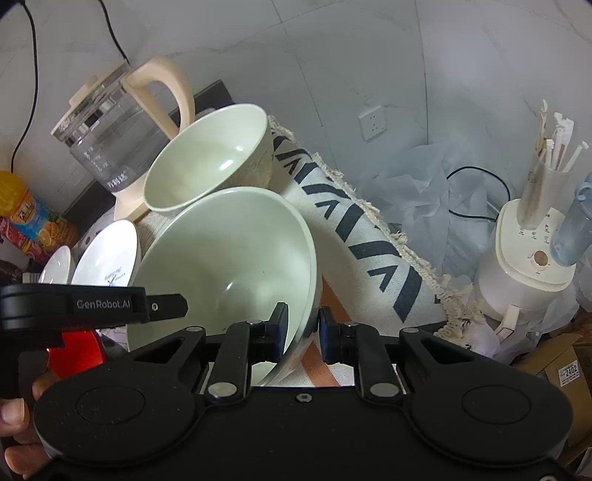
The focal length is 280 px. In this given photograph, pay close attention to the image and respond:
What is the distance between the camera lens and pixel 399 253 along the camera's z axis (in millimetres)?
217

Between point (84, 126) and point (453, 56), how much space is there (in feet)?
2.618

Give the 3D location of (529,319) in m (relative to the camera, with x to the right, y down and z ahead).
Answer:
(0.518, 0.171, 0.459)

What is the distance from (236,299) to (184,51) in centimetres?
45.6

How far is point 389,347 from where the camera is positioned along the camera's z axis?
0.086 meters

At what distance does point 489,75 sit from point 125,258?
826 millimetres

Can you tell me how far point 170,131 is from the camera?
0.326 metres

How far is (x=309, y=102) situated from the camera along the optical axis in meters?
0.582

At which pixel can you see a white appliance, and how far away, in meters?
[525,252], 0.388 meters

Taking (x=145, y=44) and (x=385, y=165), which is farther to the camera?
(x=385, y=165)

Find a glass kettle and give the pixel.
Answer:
[111,141]

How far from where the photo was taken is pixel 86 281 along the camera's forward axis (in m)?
0.310

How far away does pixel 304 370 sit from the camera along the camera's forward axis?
0.614 feet

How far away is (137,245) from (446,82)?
830 millimetres

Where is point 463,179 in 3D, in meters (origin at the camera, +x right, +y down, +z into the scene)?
(0.494, -0.201, 0.735)

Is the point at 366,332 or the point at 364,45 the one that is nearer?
the point at 366,332

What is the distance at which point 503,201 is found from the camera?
667mm

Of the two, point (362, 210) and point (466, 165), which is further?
point (466, 165)

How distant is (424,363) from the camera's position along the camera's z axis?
0.065m
